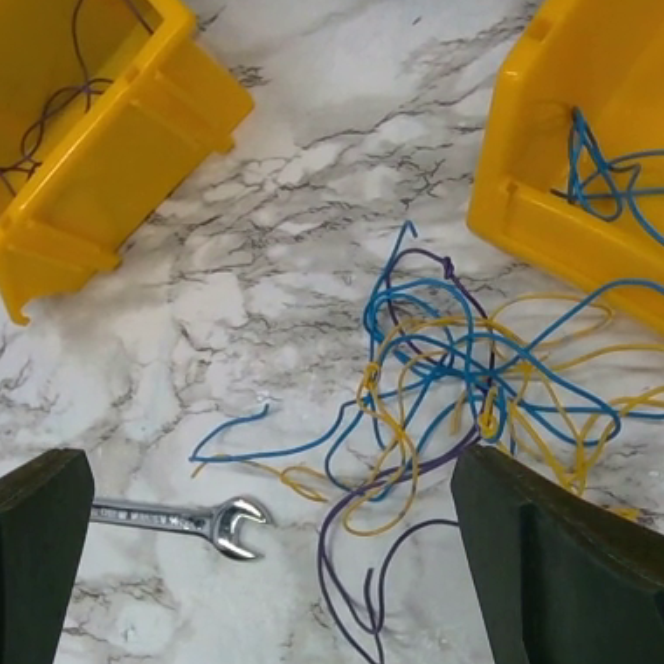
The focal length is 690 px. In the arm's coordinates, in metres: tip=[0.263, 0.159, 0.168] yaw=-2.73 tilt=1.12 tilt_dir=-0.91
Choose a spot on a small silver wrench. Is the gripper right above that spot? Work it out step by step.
Small silver wrench: pixel (217, 525)
Going straight down, the gripper lands at: (448, 481)
Offset right in the picture ~ -0.111 m
Offset up in the picture ~ -0.018 m
Picture right, in the arm's axes = (cos(yaw), sin(yaw)) = (cos(-2.73), sin(-2.73)) = (-0.916, -0.400)
Picture up, in the arm's axes = (-sin(yaw), cos(yaw)) = (0.400, -0.916)
Move = offset right * picture right + offset up * picture up = -0.111 * (-0.916, -0.400) + (-0.018) * (0.400, -0.916) = (0.094, 0.061) m
Target = tip + move = (0.263, 0.159) + (0.094, 0.061) = (0.357, 0.220) m
Length of the move = sqrt(0.094**2 + 0.061**2) = 0.112 m
Lined up (within 0.02 m)? 0.112 >= 0.02, so no
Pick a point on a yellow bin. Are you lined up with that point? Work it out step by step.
Yellow bin: pixel (116, 142)
Going straight down, the gripper lands at: (448, 481)
Offset right in the picture ~ -0.129 m
Offset up in the picture ~ 0.154 m
Picture right, in the arm's axes = (cos(yaw), sin(yaw)) = (cos(-2.73), sin(-2.73)) = (-0.916, -0.400)
Picture up, in the arm's axes = (-sin(yaw), cos(yaw)) = (0.400, -0.916)
Move = offset right * picture right + offset up * picture up = -0.129 * (-0.916, -0.400) + 0.154 * (0.400, -0.916) = (0.180, -0.089) m
Target = tip + move = (0.263, 0.159) + (0.180, -0.089) = (0.443, 0.070) m
Length of the move = sqrt(0.180**2 + (-0.089)**2) = 0.201 m
Lined up (within 0.02 m)? 0.201 >= 0.02, so no
